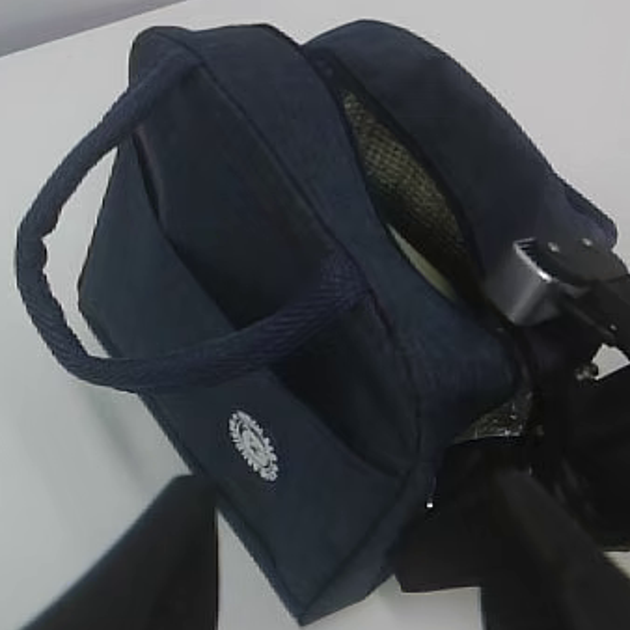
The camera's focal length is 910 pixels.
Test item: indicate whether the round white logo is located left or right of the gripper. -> left
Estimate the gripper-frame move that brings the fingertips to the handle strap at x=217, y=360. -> 0.042m to the left, 0.047m down, 0.165m forward
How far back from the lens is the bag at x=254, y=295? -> 0.321m
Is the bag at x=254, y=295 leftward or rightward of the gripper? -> left
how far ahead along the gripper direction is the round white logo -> 0.213m
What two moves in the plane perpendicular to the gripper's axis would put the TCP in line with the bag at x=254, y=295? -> 0.033m to the left, 0.038m down
